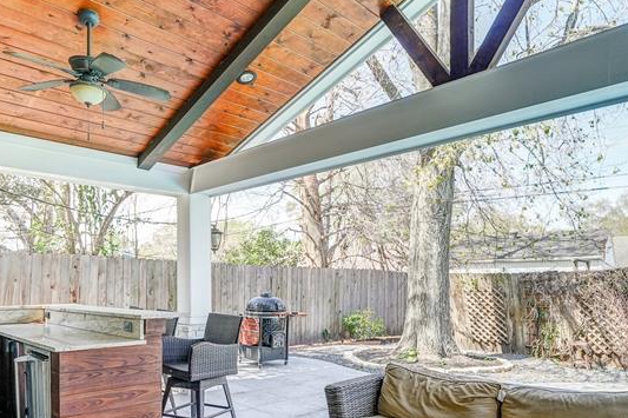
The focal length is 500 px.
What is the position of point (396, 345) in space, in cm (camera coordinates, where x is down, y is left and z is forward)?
(235, -140, 817)

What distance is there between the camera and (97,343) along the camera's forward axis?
3121 mm

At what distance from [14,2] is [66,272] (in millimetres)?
4280

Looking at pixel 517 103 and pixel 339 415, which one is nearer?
pixel 339 415

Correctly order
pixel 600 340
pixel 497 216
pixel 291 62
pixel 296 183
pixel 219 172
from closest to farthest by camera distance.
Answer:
pixel 291 62, pixel 219 172, pixel 600 340, pixel 497 216, pixel 296 183

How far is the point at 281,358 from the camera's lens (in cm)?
723

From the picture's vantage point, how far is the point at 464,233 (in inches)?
369

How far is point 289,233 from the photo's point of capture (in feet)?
43.0

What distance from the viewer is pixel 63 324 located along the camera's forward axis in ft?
13.7

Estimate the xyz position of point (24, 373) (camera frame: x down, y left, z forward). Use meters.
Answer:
(1.18, 2.05, 3.37)

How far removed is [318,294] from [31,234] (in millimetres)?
5826

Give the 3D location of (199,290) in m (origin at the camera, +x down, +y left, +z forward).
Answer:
(1.09, 1.49, 6.39)

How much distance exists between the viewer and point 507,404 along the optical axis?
253 cm

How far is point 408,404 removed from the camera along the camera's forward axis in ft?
9.30

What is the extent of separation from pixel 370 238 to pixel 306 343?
13.2ft

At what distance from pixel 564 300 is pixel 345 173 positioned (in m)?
5.66

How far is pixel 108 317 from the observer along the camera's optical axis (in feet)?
11.3

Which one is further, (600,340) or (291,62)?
(600,340)

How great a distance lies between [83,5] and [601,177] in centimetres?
611

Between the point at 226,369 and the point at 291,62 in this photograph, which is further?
the point at 291,62

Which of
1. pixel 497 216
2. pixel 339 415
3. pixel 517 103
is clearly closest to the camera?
pixel 339 415

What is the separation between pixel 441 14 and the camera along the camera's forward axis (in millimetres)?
7632

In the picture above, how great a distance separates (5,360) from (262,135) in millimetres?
3491
